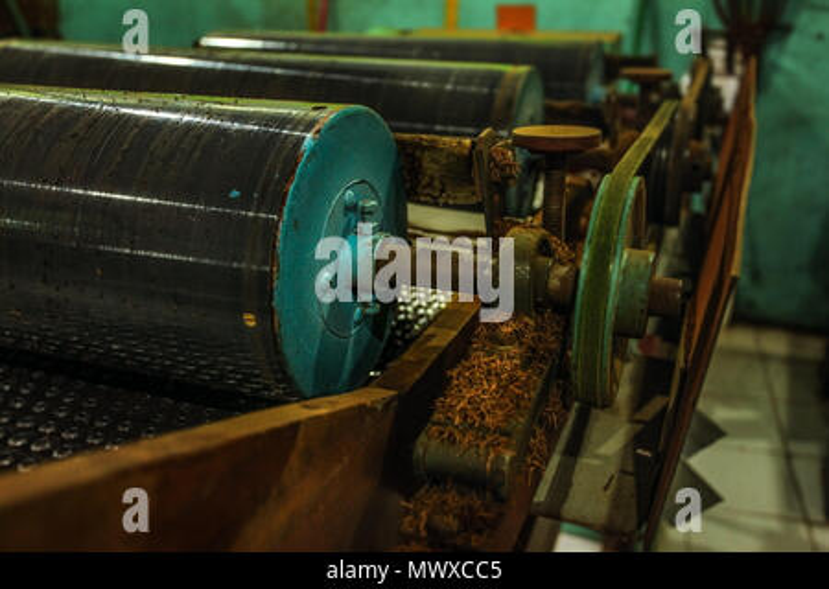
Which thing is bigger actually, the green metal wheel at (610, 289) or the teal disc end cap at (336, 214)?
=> the teal disc end cap
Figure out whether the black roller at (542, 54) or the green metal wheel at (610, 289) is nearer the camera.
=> the green metal wheel
